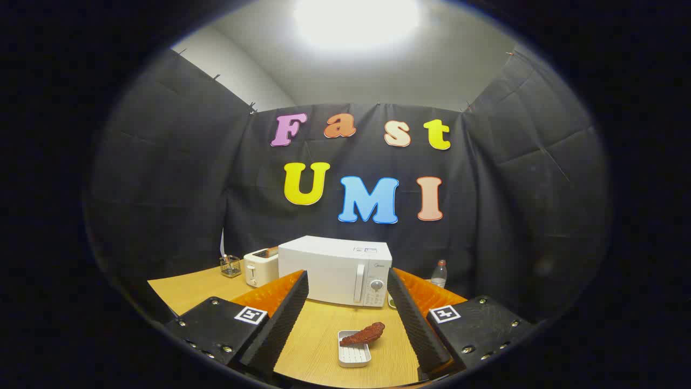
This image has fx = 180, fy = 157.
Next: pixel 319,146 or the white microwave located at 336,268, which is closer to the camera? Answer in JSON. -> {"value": "white microwave located at 336,268"}
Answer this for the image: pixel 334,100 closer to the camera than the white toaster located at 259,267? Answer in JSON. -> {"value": false}
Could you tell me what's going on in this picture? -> A two-jawed gripper reaches over a wooden table with a white microwave, a toaster and a small tray holding a reddish-brown item, in front of a black curtain decorated with colourful letters.
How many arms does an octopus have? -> An octopus has eight arms.
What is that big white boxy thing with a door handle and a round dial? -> It is a microwave oven.
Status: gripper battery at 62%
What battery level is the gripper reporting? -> 62%
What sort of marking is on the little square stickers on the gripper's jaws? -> Black-and-white marker pattern
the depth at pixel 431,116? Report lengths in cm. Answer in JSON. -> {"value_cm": 104}
